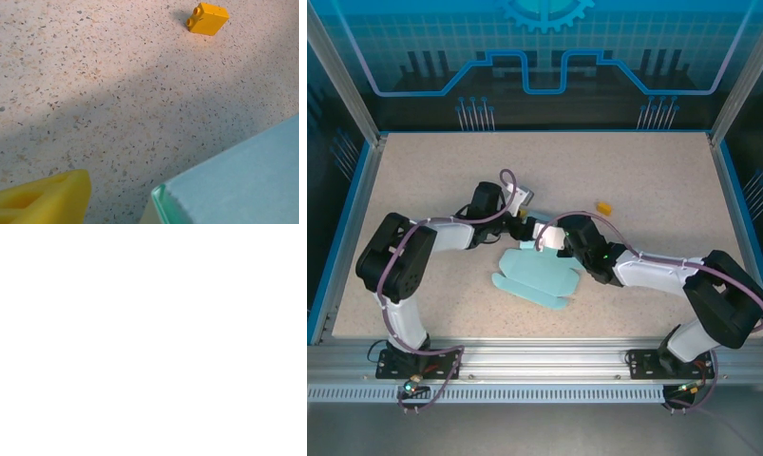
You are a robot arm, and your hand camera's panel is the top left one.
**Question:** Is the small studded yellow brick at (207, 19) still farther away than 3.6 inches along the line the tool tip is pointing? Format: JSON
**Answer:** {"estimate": true}

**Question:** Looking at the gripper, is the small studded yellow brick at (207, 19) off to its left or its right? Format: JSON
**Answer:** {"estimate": "right"}

